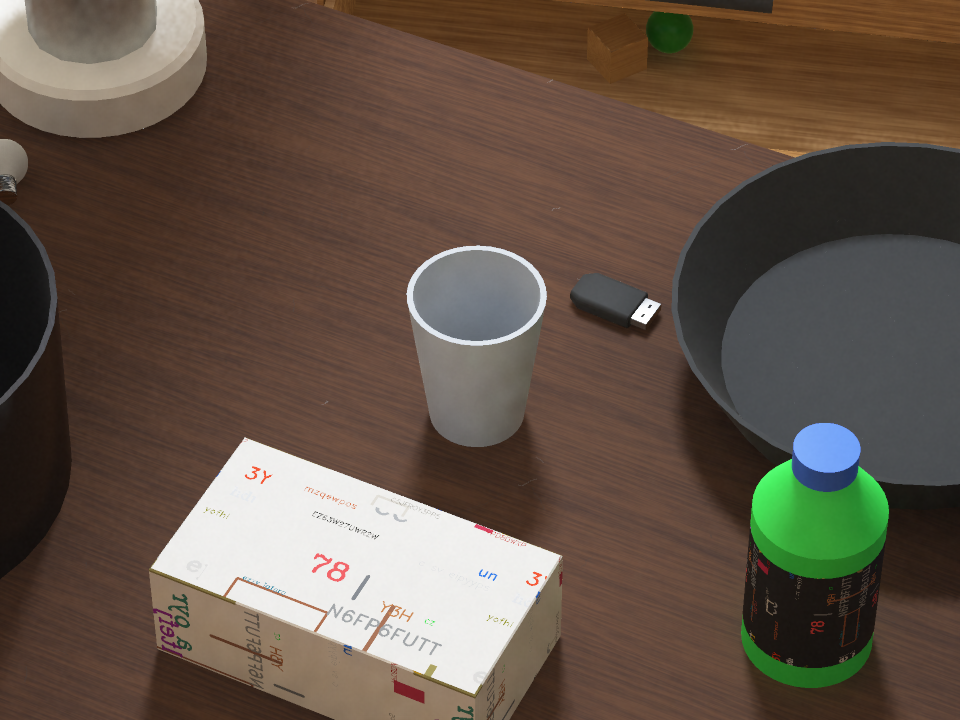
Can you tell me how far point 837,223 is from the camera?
182.8cm

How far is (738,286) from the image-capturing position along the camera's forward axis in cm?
180.0

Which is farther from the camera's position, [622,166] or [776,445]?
[622,166]

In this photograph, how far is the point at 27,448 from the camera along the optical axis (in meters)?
1.640

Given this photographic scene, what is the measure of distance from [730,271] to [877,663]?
251mm

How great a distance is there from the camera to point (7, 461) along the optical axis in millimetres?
1628

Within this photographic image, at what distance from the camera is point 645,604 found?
1.665m

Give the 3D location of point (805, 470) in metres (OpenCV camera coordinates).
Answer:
(0.145, 0.049, 1.549)

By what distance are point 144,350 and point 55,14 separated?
20.3cm

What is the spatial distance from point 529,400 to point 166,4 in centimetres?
33.2

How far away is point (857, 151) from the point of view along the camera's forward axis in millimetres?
1820

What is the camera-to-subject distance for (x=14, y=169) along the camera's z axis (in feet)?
6.060

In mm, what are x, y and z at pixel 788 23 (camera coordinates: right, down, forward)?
(248, -271, 2798)

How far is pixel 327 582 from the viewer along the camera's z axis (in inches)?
62.88

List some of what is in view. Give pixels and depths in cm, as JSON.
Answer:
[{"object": "plug", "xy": [614, 301], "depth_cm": 179.2}, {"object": "bottle", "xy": [814, 562], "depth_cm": 156.5}]

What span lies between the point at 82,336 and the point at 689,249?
314 millimetres

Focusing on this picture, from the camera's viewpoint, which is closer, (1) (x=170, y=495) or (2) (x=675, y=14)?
(1) (x=170, y=495)

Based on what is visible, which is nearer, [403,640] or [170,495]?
[403,640]
